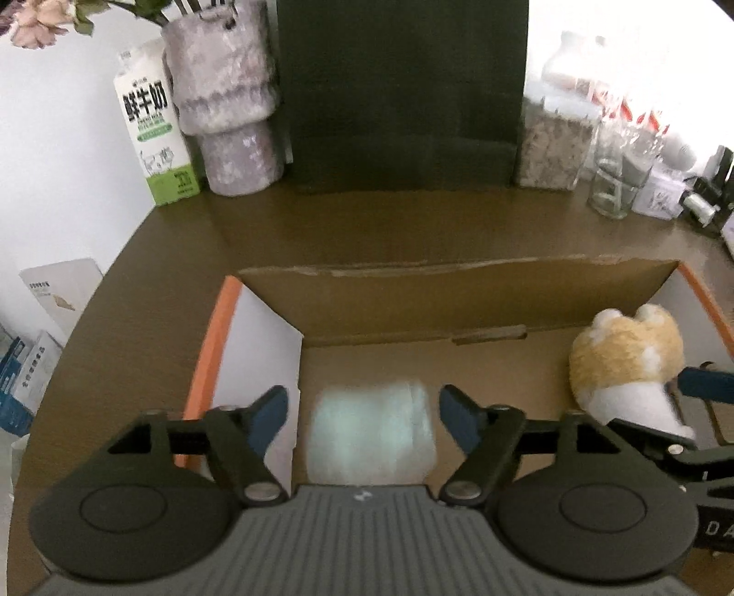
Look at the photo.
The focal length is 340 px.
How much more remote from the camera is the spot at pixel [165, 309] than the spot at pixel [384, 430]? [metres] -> about 0.082 metres
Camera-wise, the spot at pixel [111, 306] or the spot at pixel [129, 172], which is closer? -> the spot at pixel [111, 306]
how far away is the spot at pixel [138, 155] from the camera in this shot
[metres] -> about 0.352 metres
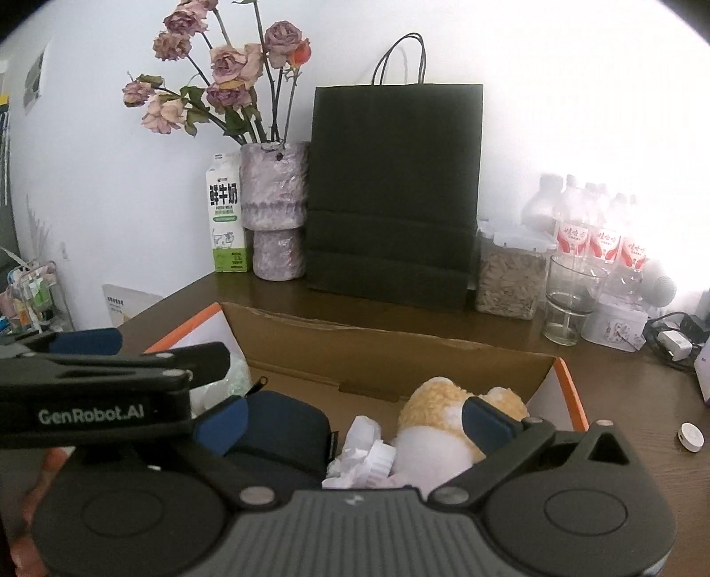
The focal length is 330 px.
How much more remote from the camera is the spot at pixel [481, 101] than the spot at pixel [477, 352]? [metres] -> about 0.069 metres
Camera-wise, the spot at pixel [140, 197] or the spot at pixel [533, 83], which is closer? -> the spot at pixel [533, 83]
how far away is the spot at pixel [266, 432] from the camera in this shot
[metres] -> about 0.209 metres
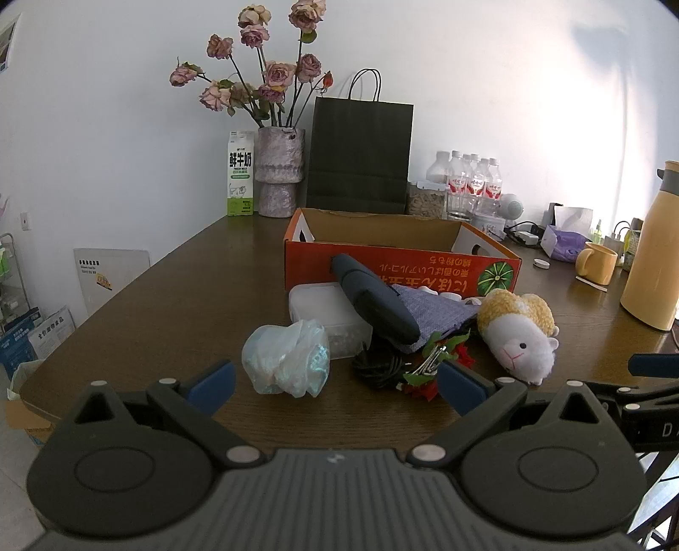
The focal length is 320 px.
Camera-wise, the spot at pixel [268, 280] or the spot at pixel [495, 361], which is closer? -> the spot at pixel [495, 361]
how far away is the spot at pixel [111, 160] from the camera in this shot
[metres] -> about 0.853 metres
